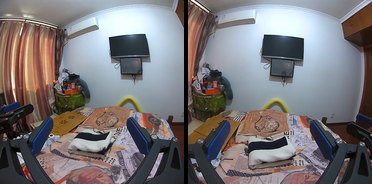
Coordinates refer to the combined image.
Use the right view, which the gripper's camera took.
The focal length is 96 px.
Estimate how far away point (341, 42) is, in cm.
145.2
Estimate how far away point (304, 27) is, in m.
1.473
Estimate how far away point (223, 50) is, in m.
1.647
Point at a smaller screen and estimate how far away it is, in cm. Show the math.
Location: (282, 68)
Endpoints: (270, 67), (293, 69)
Apparent size = sqrt((293 - 270)^2 + (69 - 67)^2) = 23 px
Actual size: about 39.1 cm
Depth = focal length * actual size / apparent size = 96 * 39.1 / 23 = 163.2 cm
